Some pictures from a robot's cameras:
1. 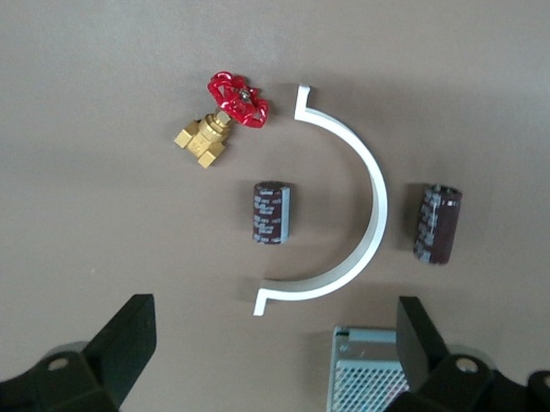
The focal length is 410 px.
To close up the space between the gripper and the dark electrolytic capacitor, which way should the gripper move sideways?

right

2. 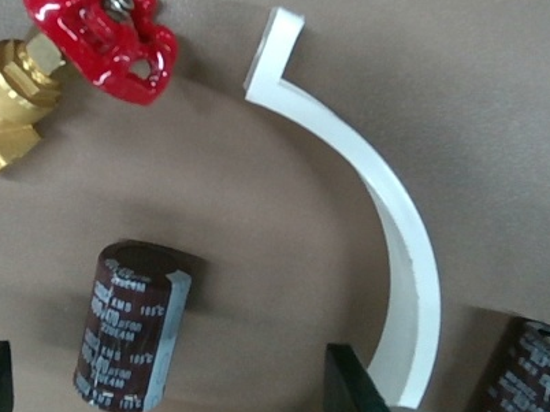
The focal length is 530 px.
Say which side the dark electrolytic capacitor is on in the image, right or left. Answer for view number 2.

left

